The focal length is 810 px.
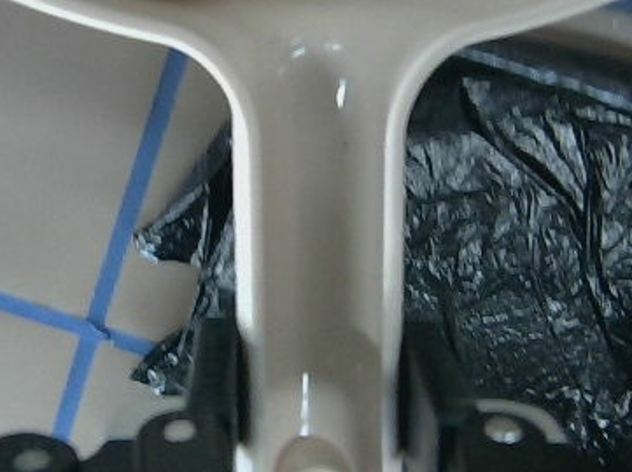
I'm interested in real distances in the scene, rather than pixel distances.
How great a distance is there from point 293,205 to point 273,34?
0.03 metres

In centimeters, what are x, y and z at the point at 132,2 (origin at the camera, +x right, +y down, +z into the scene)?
(-3.2, -4.1, 13.9)

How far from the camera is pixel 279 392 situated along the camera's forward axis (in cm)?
15.2

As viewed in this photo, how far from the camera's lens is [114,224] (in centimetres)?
38.3

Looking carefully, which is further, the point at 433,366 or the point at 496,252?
the point at 496,252

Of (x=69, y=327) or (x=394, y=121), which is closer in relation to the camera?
(x=394, y=121)

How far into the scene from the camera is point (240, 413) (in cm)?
14.9

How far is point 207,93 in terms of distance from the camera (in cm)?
36.6

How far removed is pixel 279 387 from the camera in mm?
152

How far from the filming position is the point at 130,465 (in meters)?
0.11

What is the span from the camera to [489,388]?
393 mm

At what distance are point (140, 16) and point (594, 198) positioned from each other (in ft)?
0.91

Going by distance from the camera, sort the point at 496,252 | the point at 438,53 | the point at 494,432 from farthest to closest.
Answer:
the point at 496,252
the point at 438,53
the point at 494,432

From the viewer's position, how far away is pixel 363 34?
145mm

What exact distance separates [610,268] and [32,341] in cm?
27.7

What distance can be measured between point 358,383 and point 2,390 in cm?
31.0

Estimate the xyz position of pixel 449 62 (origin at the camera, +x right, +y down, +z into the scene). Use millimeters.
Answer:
(56, -74, 344)

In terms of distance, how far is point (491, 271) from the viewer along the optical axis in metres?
0.38

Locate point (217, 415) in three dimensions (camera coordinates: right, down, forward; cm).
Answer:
(-1.5, 2.6, 12.0)

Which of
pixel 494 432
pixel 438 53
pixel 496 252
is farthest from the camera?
pixel 496 252

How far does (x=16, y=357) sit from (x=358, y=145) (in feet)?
1.02

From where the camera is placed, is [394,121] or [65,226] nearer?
[394,121]

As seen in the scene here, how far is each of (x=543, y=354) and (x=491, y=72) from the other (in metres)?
0.13
